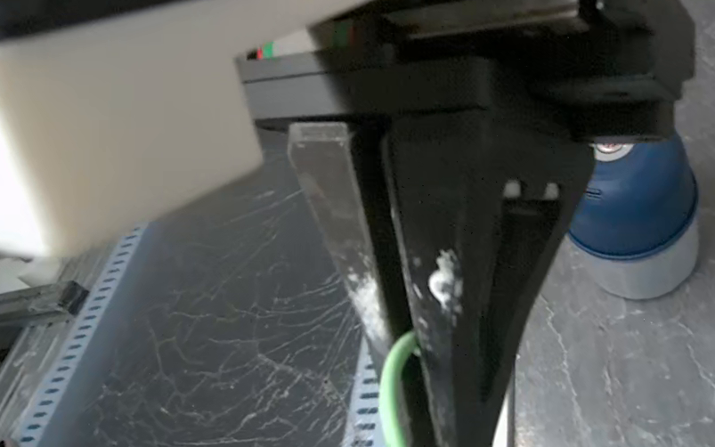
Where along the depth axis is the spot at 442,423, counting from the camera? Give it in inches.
That's 5.3 in.
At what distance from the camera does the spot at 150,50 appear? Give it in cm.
About 6.6 cm.
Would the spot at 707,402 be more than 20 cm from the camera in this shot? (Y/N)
Y.
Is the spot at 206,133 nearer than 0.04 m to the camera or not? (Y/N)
N.
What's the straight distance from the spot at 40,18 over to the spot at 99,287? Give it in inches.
It comes to 29.4 in.
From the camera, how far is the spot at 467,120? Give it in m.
I'd say 0.108 m.
